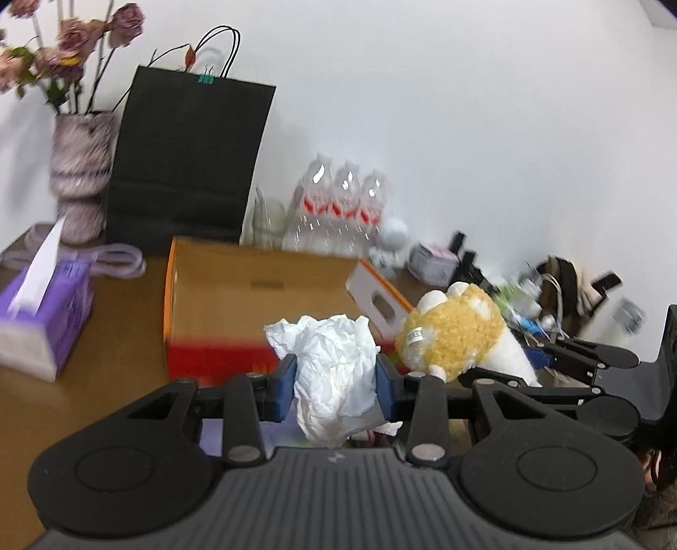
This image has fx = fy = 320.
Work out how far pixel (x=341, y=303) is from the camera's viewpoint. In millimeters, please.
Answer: about 548 mm
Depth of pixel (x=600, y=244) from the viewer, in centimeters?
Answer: about 111.3 cm
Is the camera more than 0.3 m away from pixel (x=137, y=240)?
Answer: yes
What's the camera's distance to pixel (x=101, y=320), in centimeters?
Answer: about 31.6 cm
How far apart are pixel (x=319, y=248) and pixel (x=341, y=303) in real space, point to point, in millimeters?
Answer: about 180 mm
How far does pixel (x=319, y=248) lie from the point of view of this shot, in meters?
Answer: about 0.682 m
